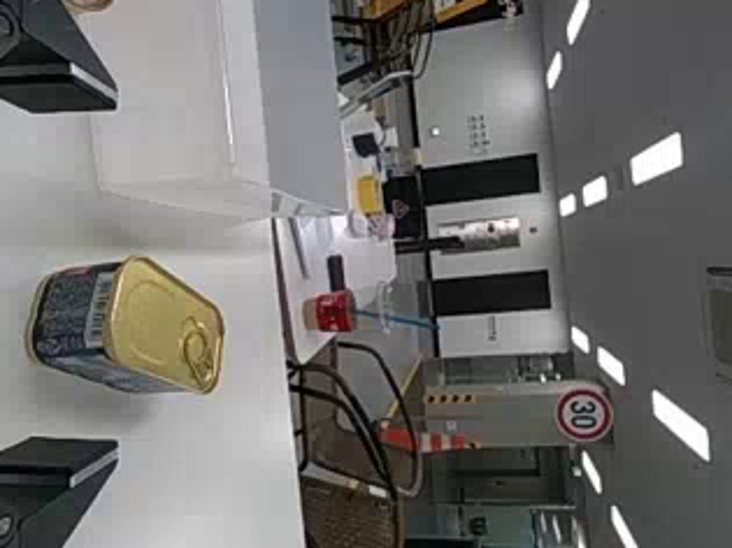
quick q: the spot at pixel (22, 168) farther from cam than the spot at pixel (698, 63)? (Y/N) N.
The spot at pixel (668, 516) to the spot at pixel (705, 305), how far? Reply in plain English. Looks like 2.34 m.
Figure out the depth difference between the spot at pixel (705, 305) and the closer spot at pixel (142, 289)
Reply in plain English. Close to 3.49 m.
I need to know which of the spot at pixel (682, 161) and the spot at pixel (668, 516) is farther from the camera. Reply in plain English. The spot at pixel (668, 516) is the more distant one.
